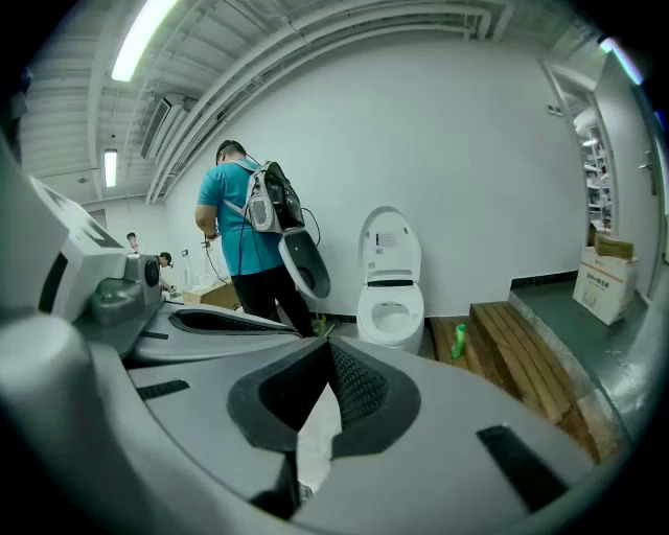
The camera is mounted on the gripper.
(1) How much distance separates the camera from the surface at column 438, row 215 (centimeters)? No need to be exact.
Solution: Maybe 88 centimeters.
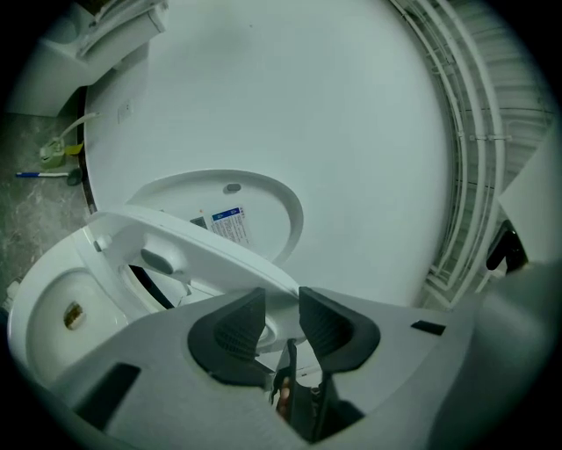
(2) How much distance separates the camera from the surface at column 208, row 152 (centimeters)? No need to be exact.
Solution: Maybe 34 centimeters.
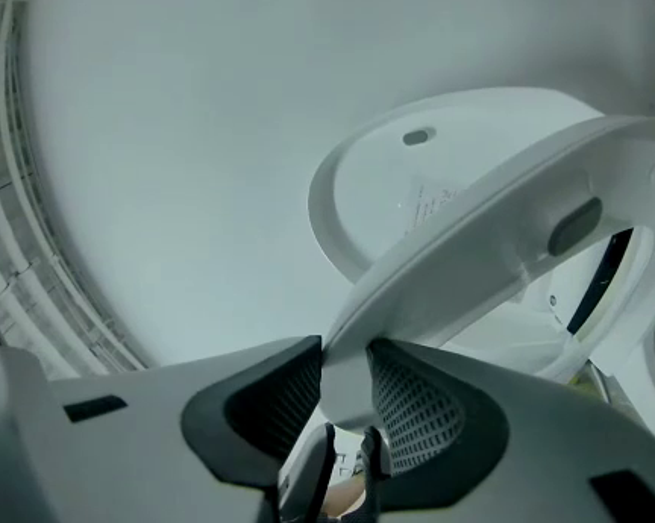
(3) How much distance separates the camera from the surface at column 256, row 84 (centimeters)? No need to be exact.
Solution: Maybe 35 centimeters.
